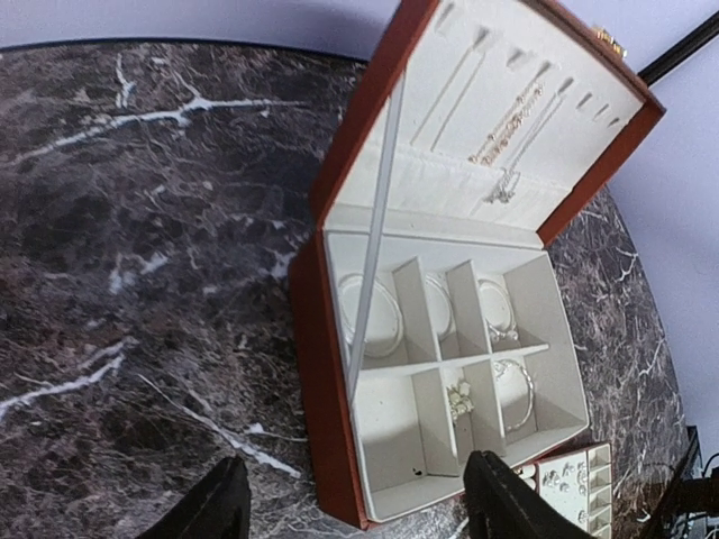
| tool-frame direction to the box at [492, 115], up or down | Up. |
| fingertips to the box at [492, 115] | 21 centimeters. |
